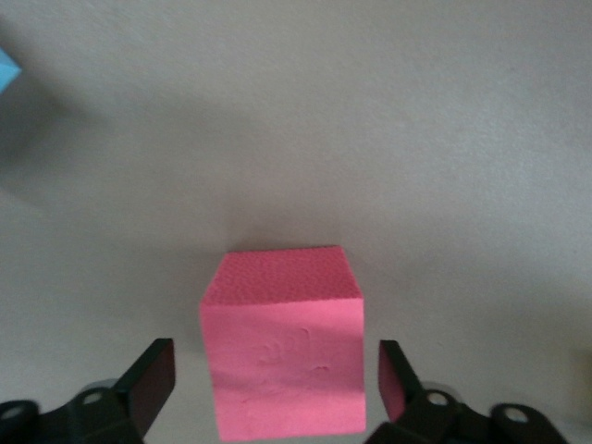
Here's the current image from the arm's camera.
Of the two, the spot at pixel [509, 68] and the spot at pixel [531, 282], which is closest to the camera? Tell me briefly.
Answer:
The spot at pixel [509, 68].
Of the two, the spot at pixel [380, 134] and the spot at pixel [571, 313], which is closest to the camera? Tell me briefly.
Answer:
The spot at pixel [380, 134].
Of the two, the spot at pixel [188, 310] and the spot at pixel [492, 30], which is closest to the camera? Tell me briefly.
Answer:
The spot at pixel [492, 30].
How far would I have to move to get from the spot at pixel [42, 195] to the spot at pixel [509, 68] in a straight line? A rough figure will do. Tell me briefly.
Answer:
Estimated: 231 mm.
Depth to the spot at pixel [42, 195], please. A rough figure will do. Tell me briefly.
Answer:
175 mm.
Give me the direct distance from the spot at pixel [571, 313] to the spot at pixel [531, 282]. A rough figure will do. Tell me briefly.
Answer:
Roughly 31 mm in a straight line.
